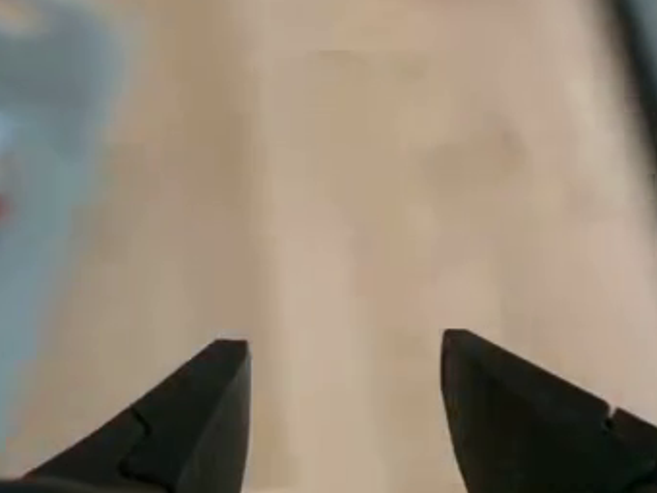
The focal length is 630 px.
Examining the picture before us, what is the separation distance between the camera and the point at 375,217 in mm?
361

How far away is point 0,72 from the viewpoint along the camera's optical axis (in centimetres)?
29.8

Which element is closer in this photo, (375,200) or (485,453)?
(485,453)

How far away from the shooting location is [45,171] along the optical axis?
0.295 metres

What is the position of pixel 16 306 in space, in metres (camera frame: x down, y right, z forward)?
(0.027, -0.142, 0.272)

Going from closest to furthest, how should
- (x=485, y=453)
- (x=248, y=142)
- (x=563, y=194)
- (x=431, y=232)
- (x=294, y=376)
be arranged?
1. (x=485, y=453)
2. (x=294, y=376)
3. (x=248, y=142)
4. (x=431, y=232)
5. (x=563, y=194)

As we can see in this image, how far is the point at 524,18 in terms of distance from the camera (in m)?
0.458

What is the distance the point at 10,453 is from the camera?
255 mm

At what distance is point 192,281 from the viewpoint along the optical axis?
1.009 feet

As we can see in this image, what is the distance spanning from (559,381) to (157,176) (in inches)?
10.47

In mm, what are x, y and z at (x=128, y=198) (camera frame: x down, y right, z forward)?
(-24, -101, 307)

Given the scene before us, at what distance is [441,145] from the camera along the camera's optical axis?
39.5 cm

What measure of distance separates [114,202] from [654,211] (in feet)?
1.196

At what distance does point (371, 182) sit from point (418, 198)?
0.031 metres

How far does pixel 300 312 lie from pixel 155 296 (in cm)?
7.5

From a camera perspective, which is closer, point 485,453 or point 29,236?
point 485,453

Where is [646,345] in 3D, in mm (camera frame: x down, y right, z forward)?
(63, 202, 410)

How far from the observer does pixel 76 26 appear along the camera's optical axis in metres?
0.256

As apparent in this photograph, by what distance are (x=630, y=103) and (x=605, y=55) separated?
0.135 feet

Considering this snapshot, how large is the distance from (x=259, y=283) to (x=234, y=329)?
0.028 meters

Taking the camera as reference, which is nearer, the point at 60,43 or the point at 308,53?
the point at 60,43

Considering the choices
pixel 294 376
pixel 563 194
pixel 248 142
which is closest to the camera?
pixel 294 376

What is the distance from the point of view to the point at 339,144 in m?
0.366
